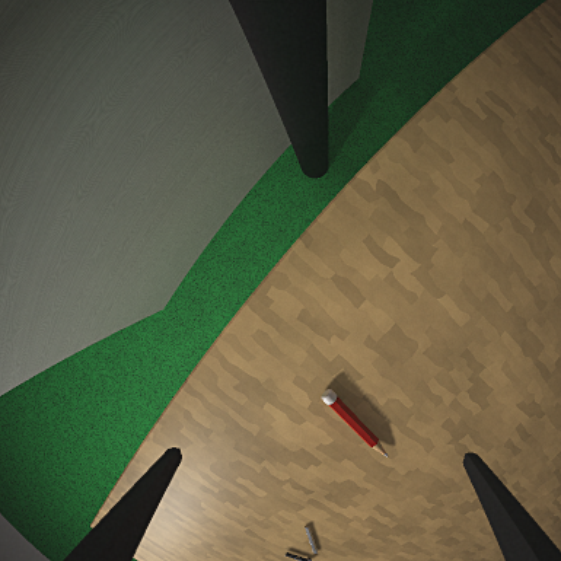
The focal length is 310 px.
* **Image up/down needed from the tool axis for the driver bit at [311, 539]:** down
* **TCP to the pencil at [351, 420] along tool axis:** 5.6 inches
* **the spot at pixel [478, 319] above/below tool axis (wrist cam):** 0.3 inches up
* **sideways alignment to the driver bit at [311, 539]:** 0.5 inches to the left
